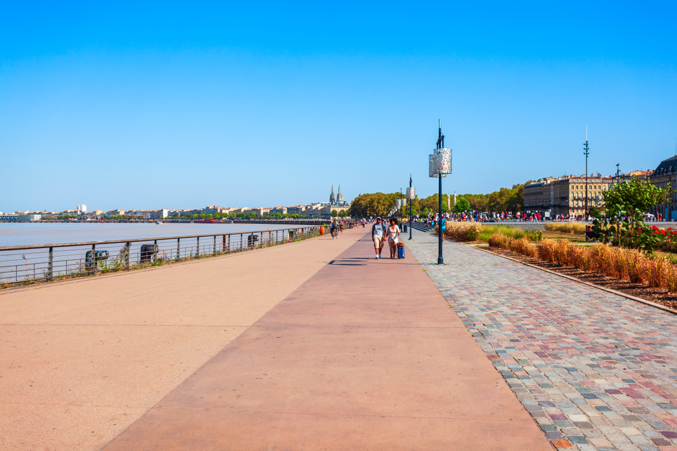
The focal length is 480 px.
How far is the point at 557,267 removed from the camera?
46.1ft

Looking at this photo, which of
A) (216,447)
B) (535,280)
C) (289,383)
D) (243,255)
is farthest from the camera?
(243,255)

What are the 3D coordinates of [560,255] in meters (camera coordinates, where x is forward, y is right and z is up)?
(14.57, 6.80, -0.91)

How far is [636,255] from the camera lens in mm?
11086

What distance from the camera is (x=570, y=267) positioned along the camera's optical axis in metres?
13.8

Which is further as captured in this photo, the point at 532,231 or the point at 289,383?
the point at 532,231

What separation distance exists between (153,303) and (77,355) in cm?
340

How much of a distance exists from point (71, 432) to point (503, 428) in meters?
3.05

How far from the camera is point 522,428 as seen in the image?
3.40 meters

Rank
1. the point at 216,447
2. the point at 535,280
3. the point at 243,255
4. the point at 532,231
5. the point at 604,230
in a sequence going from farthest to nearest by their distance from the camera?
the point at 532,231, the point at 243,255, the point at 604,230, the point at 535,280, the point at 216,447

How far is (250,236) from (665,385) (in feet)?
84.0

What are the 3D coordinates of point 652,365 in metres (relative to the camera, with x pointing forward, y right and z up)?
(4.75, 3.14, -1.40)

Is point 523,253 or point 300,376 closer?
point 300,376

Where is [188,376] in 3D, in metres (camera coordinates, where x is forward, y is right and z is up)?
(4.50, -1.42, -1.43)

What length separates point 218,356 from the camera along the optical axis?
17.0 ft

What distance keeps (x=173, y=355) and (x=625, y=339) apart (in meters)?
5.35

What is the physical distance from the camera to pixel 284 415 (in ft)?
11.9

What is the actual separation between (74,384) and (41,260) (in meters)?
38.0

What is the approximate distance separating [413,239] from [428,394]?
32.5 metres

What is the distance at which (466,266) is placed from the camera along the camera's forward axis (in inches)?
581

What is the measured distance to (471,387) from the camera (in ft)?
13.8

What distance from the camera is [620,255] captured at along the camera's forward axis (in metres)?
11.4
